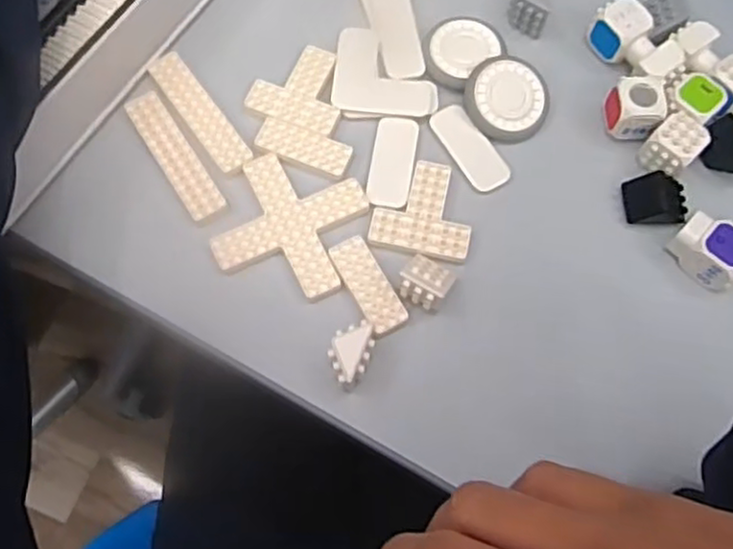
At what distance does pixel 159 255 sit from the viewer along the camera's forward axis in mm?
441

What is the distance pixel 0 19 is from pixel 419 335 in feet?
0.980

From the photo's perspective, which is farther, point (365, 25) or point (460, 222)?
point (365, 25)

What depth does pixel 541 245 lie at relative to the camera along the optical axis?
452mm

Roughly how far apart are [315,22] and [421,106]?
4.08 inches

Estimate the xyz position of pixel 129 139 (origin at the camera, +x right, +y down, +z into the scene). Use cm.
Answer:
(-15.9, -9.0, 46.5)

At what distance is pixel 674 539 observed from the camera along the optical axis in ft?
0.548

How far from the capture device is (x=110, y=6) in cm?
46.0

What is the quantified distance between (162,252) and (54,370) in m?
0.684

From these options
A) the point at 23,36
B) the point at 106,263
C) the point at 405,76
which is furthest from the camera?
the point at 405,76

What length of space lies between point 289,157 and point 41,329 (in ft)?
2.407

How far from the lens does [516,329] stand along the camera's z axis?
439mm

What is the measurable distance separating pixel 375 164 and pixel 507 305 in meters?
0.127

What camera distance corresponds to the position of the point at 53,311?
1042 millimetres

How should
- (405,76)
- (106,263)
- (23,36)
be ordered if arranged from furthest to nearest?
(405,76) > (106,263) > (23,36)

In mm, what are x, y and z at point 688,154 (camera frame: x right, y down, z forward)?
(205, -77, 443)

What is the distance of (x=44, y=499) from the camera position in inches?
37.98

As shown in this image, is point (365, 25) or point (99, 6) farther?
point (365, 25)

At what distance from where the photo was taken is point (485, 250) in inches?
17.65

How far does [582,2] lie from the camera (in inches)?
20.67

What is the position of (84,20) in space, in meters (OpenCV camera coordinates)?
(-0.183, -0.165, 0.453)

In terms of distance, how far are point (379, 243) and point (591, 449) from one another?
17.8 centimetres
